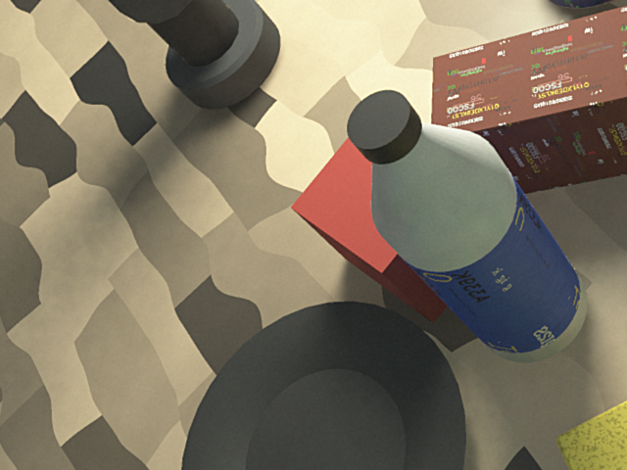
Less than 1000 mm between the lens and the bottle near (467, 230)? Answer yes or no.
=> yes
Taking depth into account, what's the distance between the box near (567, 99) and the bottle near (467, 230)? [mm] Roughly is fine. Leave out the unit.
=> 136
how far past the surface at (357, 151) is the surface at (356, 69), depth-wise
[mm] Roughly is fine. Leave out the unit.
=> 138
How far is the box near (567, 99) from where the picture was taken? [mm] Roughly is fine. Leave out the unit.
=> 541
